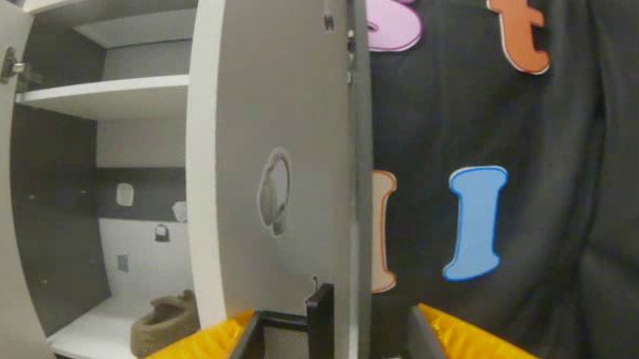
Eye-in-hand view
(1) From where this photo was taken, how far away is point (70, 160)?
Solution: 54.9cm.
(2) From the camera, how far is point (105, 214)?
Solution: 65.6cm.
(3) What depth does the camera see point (181, 233) at?
Solution: 66.9cm.
(4) How much distance lies between point (181, 233) and point (105, 214), point to point?
Solution: 19.1cm.
(5) Point (584, 75) is how far from the camera?
Solution: 73.6cm.
